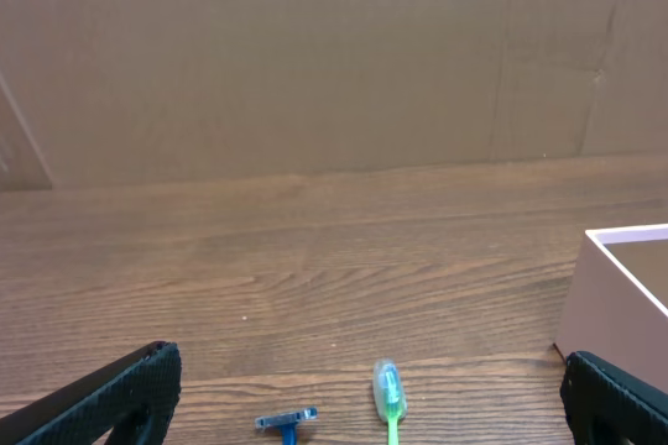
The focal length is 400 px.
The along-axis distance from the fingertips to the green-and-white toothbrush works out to 11 cm.
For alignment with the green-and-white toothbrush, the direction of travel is right.
